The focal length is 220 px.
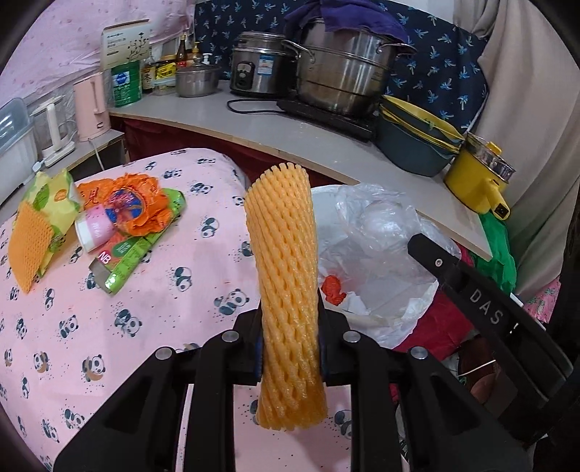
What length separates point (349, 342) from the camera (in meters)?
0.074

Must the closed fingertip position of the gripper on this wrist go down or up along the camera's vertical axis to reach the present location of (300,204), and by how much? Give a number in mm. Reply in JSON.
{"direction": "up", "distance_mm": 52}

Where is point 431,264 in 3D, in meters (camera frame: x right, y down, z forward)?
(0.089, 0.018, 0.119)

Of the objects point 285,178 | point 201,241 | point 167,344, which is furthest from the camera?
point 201,241

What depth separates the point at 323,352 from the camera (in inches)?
2.93

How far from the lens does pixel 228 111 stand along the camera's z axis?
549 mm

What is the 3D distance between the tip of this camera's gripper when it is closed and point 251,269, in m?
0.127

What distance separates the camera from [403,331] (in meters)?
0.251

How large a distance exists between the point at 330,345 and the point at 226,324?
15.4 cm

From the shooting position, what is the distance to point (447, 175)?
48.5cm

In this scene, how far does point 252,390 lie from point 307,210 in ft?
0.531

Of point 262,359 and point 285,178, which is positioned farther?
point 285,178

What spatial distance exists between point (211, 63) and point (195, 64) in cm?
39.4

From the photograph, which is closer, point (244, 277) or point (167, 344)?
point (167, 344)

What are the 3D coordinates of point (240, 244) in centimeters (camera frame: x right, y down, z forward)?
(-6.2, 1.1, 27.1)

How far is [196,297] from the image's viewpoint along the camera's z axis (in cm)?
21.7

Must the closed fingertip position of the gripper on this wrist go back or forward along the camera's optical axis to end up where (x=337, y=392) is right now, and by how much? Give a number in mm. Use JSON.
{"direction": "forward", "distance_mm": 39}

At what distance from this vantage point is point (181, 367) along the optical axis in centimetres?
6.3

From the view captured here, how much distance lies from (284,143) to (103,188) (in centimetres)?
35.3

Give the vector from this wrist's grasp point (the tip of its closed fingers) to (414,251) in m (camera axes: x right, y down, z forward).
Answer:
(0.087, -0.024, 0.009)

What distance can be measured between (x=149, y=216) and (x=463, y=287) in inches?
11.79

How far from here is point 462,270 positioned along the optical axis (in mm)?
76

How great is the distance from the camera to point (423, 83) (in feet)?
1.893

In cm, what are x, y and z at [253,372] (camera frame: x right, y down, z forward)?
(-1.3, 4.7, 6.5)

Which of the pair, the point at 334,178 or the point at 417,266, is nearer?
the point at 417,266

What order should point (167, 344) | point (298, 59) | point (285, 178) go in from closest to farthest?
point (285, 178)
point (167, 344)
point (298, 59)

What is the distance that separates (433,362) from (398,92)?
0.974 metres
